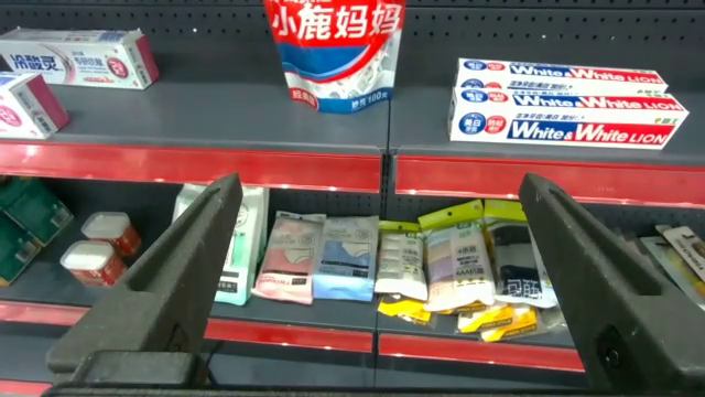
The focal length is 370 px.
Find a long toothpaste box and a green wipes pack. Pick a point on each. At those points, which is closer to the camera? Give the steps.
Long toothpaste box: at (483, 73), depth ≈ 39.7 cm
Green wipes pack: at (246, 249), depth ≈ 72.2 cm
Compare the depths: 39.7 < 72.2
Closer: long toothpaste box
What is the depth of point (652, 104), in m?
0.347
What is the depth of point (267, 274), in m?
0.729
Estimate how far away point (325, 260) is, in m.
0.734
